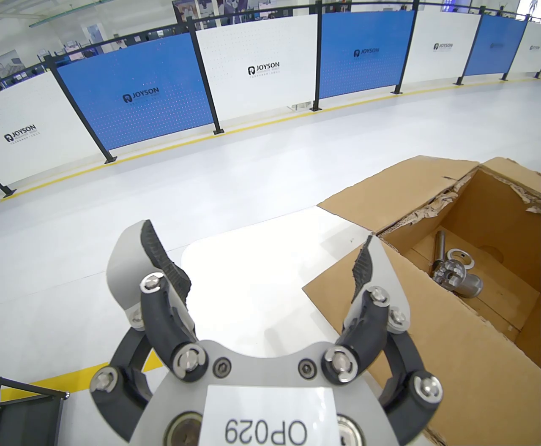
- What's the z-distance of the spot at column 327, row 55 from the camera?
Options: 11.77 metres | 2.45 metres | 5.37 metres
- 2.45 metres
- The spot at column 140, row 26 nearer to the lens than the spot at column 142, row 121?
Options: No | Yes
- No
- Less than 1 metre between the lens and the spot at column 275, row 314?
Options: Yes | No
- Yes
